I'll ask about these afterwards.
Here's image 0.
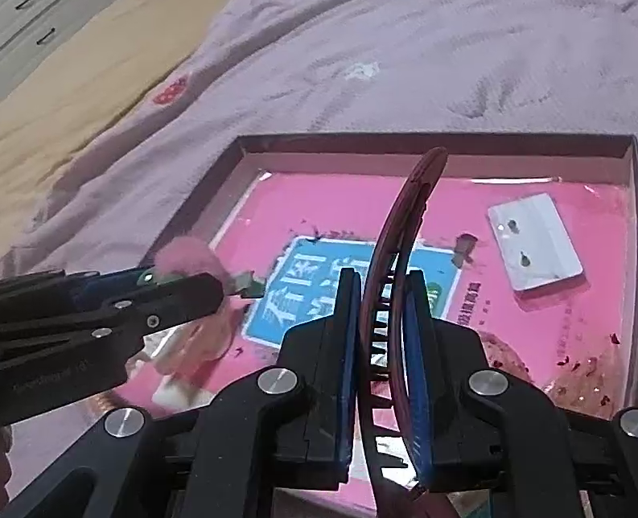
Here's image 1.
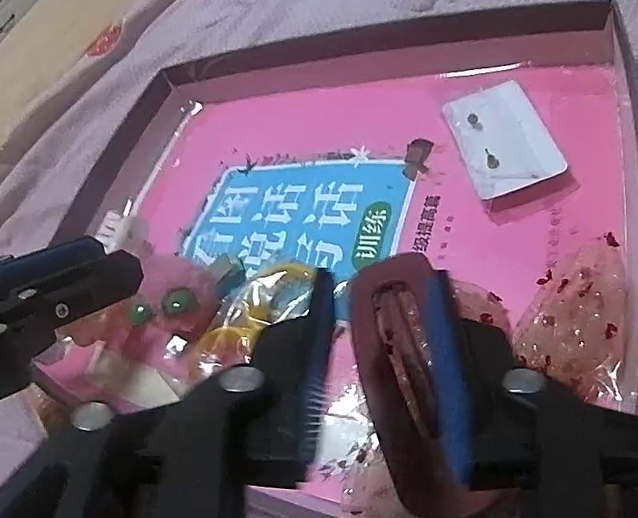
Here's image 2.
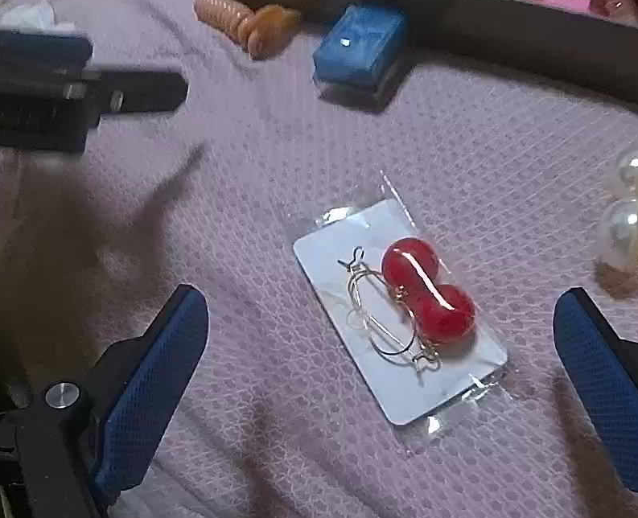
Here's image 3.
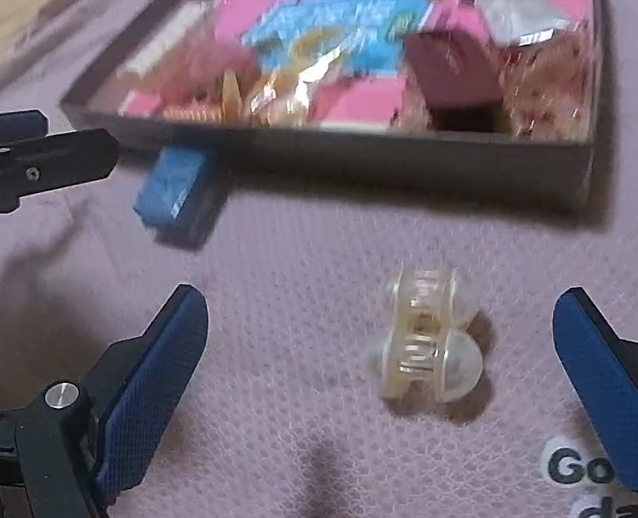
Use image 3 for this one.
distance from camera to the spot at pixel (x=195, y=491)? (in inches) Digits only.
6.6
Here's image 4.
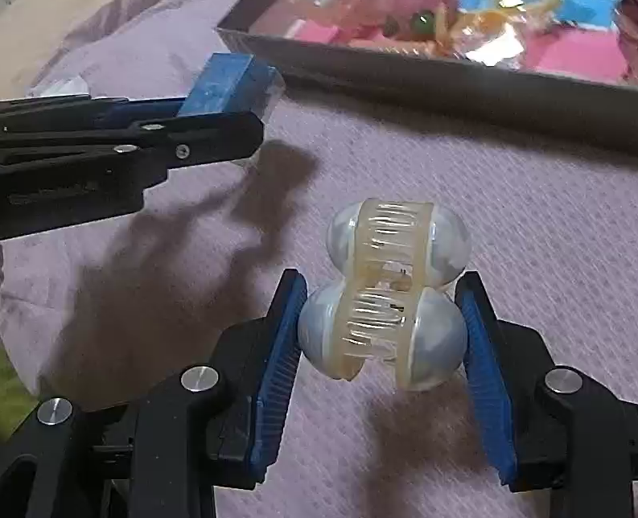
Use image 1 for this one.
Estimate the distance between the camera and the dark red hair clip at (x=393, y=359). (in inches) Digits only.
5.7
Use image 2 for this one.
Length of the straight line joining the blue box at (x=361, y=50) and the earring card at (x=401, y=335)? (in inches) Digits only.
4.7
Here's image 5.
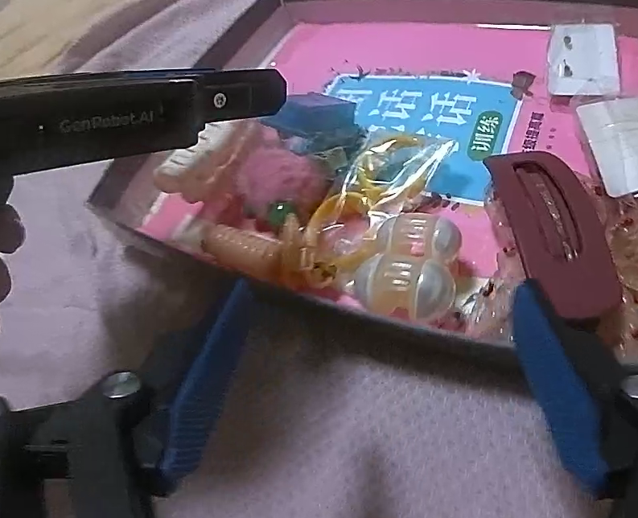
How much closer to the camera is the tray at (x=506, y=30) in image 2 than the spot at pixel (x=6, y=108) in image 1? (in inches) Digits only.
19.4
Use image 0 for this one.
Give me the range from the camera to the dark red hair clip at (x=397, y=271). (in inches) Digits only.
4.7
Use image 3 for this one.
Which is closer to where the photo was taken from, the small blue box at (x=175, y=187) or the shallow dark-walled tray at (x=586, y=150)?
shallow dark-walled tray
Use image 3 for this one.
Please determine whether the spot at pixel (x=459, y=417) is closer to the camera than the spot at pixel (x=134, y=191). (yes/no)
yes
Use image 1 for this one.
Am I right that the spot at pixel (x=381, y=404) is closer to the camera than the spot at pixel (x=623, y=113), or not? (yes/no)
yes
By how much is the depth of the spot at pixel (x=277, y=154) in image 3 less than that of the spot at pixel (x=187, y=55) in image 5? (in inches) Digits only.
6.5
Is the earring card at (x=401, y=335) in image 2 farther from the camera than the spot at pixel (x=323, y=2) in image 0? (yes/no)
no
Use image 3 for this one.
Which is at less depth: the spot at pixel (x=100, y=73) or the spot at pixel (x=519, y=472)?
spot at pixel (x=519, y=472)
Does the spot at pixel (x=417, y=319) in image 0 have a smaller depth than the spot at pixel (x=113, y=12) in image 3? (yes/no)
yes
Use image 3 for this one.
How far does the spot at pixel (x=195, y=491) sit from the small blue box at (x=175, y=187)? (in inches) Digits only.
5.3
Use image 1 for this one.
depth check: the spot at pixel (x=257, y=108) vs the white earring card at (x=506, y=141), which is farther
spot at pixel (x=257, y=108)
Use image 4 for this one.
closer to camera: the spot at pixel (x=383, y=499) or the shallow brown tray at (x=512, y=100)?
spot at pixel (x=383, y=499)
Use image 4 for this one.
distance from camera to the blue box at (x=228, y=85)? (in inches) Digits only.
7.4
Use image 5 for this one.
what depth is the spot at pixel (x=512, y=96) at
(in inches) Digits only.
9.6
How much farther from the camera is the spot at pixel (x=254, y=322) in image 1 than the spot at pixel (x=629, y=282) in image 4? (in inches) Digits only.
2.5
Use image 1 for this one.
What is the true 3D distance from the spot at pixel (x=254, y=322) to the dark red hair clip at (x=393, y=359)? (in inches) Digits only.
3.1
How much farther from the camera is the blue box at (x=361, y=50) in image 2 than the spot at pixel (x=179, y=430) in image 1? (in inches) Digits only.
4.7
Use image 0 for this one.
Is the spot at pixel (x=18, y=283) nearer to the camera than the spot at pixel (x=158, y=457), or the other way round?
spot at pixel (x=158, y=457)
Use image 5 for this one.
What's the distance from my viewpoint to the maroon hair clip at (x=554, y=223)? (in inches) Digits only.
6.4
